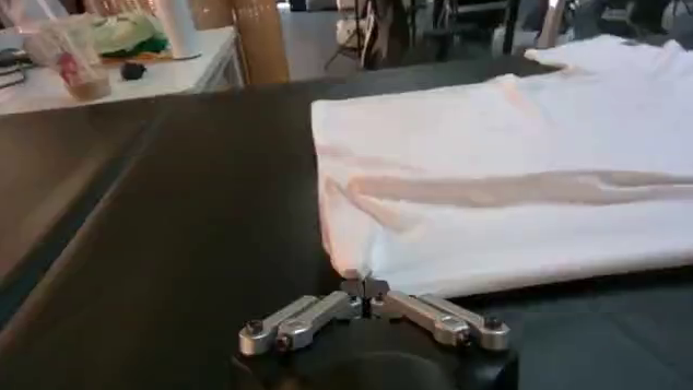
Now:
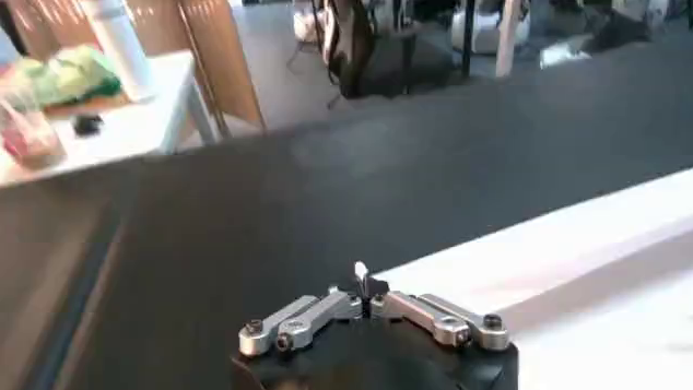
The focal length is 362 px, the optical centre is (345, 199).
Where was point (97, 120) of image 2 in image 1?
[142, 69]
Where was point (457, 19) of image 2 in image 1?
[498, 32]
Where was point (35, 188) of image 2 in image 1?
[77, 112]
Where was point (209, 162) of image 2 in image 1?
[234, 101]
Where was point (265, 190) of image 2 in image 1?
[280, 122]
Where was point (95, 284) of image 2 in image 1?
[118, 177]
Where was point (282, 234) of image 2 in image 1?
[289, 152]
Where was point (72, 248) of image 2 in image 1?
[103, 153]
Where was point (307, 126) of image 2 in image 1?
[329, 80]
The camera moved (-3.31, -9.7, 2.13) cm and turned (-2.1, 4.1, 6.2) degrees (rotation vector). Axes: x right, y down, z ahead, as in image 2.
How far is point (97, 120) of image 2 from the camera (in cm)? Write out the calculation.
Match in image 1: (142, 69)
Lens distortion: small
Corrected for the turn = (142, 69) rotated by (2.1, -4.1, -6.2) degrees = (89, 73)
Parallax in y = 73 - 120 = -47 px
Pixels from centre = 73 - 199 = -126 px
Depth = (focal length * move down - pixels from centre * move ahead) / parallax = (362 * (-9.7) - (-126) * 2.13) / (-47) = (-3511.4 - (-268.38)) / (-47) = -3243.02 / (-47) = 69.0 cm
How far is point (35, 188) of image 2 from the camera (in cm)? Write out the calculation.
Match in image 1: (77, 112)
Lens distortion: small
Corrected for the turn = (77, 112) rotated by (2.1, -4.1, -6.2) degrees = (23, 125)
Parallax in y = 125 - 188 = -63 px
Pixels from centre = 125 - 199 = -74 px
Depth = (focal length * move down - pixels from centre * move ahead) / parallax = (362 * (-9.7) - (-74) * 2.13) / (-63) = (-3511.4 - (-157.62)) / (-63) = -3353.78 / (-63) = 53.2 cm
